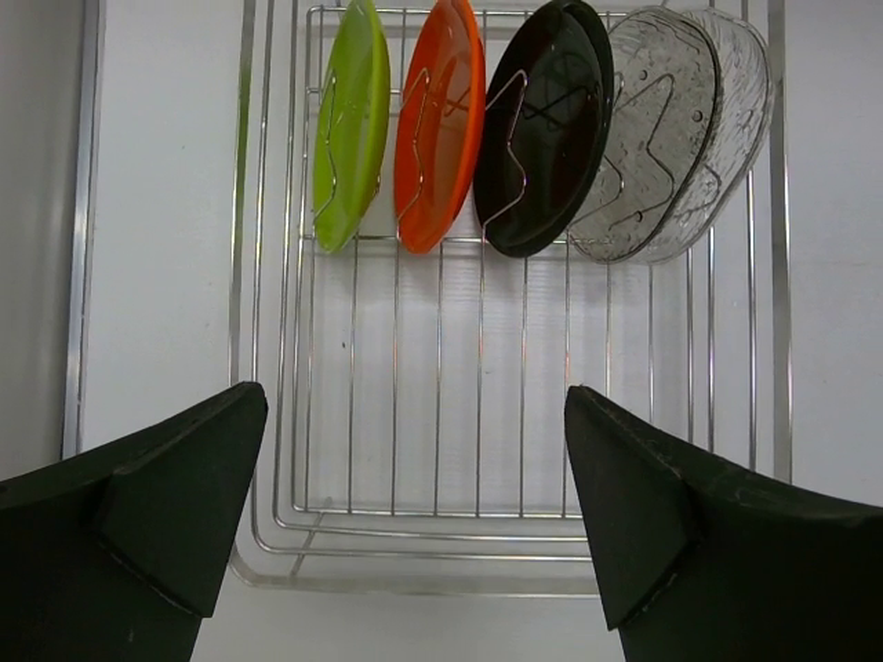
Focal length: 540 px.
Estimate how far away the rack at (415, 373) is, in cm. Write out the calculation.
True size ~ 41.6 cm
Edges: (230, 294), (789, 306)
Apparent size = sqrt((789 - 230)**2 + (306 - 294)**2) = 559 px
Distance = focal length * true size / apparent size = 540 * 41.6 / 559 = 40.2 cm
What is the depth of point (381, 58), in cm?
27.7
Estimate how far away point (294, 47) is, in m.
0.41
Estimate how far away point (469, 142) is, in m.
0.27
